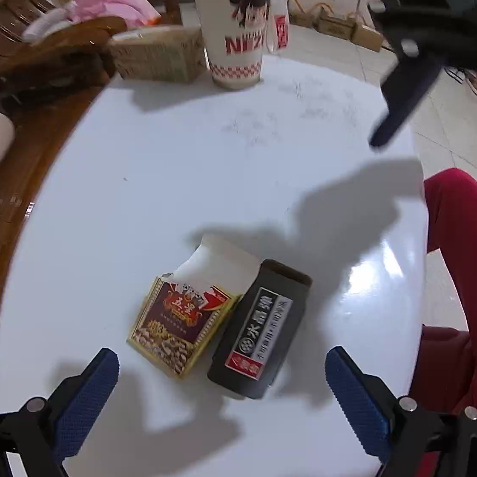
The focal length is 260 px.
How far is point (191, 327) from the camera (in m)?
0.19
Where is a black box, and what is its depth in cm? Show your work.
Location: (260, 330)
Opposite edges: (232, 391), (290, 267)
Size in the image = √((290 − 232)² + (391 − 267)²) = 137 px
Actual size ≈ 10.9 cm
Distance from the camera = focal length × actual size / size in the image = 260 × 10.9 / 137 = 20.7 cm
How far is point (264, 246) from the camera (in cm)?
23.8
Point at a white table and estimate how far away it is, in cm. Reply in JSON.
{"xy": [181, 168], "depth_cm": 26.3}
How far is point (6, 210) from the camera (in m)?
0.55
